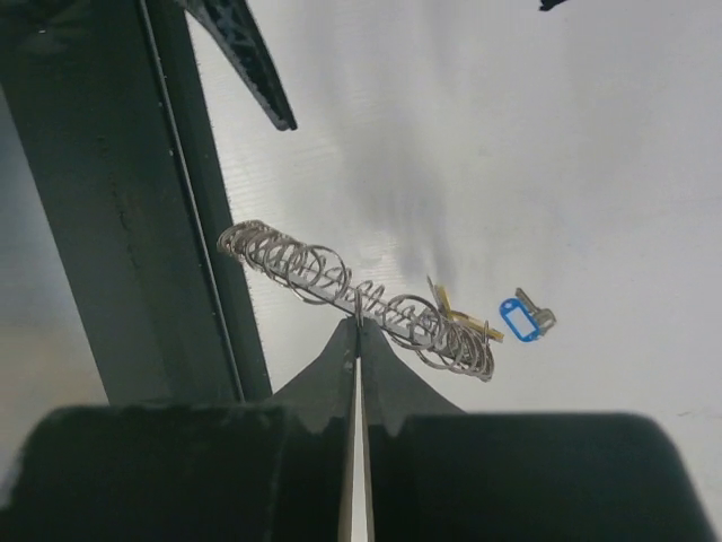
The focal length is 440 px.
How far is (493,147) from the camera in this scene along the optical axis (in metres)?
0.378

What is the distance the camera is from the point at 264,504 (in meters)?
0.030

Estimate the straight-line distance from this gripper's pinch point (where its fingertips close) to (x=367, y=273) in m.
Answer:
0.261

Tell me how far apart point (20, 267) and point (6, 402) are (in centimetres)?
15.0

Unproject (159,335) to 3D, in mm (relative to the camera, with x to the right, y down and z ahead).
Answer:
(-196, 57, 424)

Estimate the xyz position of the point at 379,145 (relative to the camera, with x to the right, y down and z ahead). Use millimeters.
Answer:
(15, -113, 378)

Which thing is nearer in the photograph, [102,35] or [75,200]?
[102,35]

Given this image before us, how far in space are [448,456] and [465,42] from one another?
39.2cm

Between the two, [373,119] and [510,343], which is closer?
[373,119]

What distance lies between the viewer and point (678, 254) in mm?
403

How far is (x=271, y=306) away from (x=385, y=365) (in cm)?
33.0

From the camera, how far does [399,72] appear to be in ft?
1.191

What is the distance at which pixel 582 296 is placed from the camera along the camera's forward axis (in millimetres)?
415

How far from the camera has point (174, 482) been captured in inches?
1.19

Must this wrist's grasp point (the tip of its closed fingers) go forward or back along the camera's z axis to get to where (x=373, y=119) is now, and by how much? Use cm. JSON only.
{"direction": "forward", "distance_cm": 22.3}

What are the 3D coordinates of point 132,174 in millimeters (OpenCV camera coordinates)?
(-201, -90, 382)

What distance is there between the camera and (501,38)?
0.356 meters

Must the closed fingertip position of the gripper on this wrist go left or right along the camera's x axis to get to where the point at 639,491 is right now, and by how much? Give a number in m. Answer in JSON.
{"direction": "right", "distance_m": 0.020}

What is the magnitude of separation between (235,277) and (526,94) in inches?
11.92

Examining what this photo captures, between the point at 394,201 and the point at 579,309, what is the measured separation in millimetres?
206

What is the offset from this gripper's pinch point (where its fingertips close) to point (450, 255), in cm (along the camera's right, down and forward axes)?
(8.2, -3.7, 25.5)

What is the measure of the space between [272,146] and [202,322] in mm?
178

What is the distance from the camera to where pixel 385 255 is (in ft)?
1.328

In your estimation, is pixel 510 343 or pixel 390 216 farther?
pixel 510 343

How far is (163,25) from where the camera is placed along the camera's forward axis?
35.5 cm
